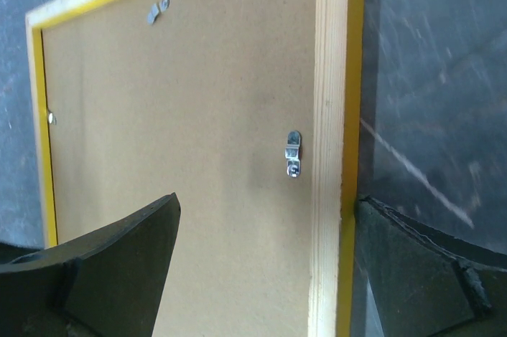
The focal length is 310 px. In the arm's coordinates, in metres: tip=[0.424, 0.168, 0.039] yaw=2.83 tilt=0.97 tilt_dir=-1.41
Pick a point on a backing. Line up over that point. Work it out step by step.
Backing: pixel (182, 100)
Going straight down, the gripper lands at: (292, 193)
Offset right in the image ~ -0.085 m
Offset up in the image ~ 0.058 m
Image right, in the arm's axes = (cos(yaw), sin(yaw)) = (cos(2.83), sin(2.83)) = (-0.952, 0.307)
Image up, in the arm's axes = (-sin(yaw), cos(yaw)) = (-0.307, -0.952)
Move = offset right * image right + offset up * image up = -0.085 * (-0.952, 0.307) + 0.058 * (-0.307, -0.952) = (0.063, -0.081) m
Goal = tip + move = (0.424, 0.168) + (0.063, -0.081) = (0.487, 0.087) m
Distance to move = sqrt(0.063**2 + (-0.081)**2) = 0.103 m
Lined up before the move (within 0.02 m)? 0.103 >= 0.02, so no
